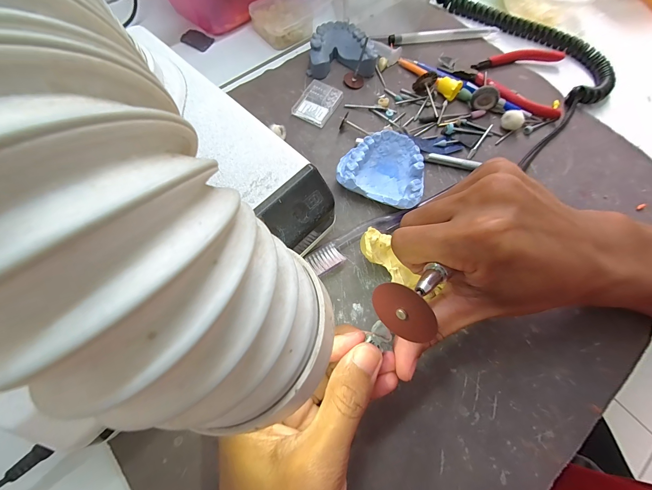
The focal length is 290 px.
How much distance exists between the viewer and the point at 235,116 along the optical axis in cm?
18.9

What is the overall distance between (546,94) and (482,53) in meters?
0.08

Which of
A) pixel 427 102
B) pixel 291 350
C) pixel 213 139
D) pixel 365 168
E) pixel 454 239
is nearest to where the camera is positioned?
pixel 291 350

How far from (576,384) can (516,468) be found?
72mm

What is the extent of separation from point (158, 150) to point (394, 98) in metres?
0.28

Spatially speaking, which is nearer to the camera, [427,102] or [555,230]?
[555,230]

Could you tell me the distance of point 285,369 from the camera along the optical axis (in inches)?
3.09

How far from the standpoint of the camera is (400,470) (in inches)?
7.05

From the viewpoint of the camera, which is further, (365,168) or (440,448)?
(365,168)

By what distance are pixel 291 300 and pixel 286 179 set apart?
0.365 ft

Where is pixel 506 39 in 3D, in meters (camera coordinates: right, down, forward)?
(0.209, -0.238, 0.333)

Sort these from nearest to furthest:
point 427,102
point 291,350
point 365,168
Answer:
point 291,350
point 365,168
point 427,102

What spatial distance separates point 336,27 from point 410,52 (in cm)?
8.7

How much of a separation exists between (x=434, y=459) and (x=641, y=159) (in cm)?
32.8

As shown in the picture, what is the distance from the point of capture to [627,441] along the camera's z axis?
92.0cm

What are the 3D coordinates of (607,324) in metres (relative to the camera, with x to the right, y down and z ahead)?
(0.211, 0.060, 0.216)

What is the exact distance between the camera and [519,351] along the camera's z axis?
0.21m

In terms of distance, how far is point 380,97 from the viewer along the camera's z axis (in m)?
0.29

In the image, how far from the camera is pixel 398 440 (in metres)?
0.18

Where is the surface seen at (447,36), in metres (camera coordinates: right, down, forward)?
(0.135, -0.232, 0.320)

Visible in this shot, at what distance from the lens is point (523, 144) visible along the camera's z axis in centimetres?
27.7

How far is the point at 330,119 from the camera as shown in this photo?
277 millimetres

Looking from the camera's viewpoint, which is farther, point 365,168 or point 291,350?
point 365,168
